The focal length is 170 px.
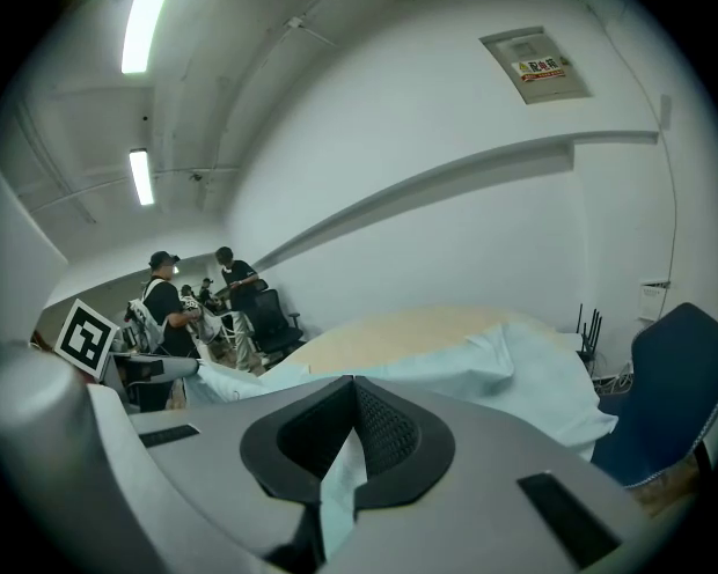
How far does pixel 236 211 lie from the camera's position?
8.114 feet

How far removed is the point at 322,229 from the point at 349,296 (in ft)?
2.339

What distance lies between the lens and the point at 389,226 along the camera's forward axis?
1250mm

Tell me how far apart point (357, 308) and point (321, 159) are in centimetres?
136.8

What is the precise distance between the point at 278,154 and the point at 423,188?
1.570 meters

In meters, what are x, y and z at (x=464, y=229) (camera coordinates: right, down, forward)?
(0.652, -0.354, 0.955)

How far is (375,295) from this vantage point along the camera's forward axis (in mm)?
1516

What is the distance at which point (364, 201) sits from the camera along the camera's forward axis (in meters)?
1.196

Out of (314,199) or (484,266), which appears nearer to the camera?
(484,266)

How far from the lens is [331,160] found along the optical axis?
1.184 meters

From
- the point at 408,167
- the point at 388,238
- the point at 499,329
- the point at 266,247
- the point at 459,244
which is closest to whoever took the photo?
the point at 499,329

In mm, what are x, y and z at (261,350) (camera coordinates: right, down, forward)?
(-1067, 687, 1709)

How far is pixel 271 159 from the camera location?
62.96 inches

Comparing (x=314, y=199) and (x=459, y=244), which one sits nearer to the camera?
(x=459, y=244)

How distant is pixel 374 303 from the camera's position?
1.547m

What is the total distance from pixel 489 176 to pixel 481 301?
77.3 centimetres

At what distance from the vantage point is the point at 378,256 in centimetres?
138.3

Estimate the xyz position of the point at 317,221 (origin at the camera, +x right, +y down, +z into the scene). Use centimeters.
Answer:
(-35.9, -57.1, 145.5)

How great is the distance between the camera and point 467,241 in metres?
0.968

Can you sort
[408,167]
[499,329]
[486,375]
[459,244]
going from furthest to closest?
[459,244] → [408,167] → [499,329] → [486,375]

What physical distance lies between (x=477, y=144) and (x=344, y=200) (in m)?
0.930

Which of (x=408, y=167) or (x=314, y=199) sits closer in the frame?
(x=408, y=167)

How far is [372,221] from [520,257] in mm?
1044
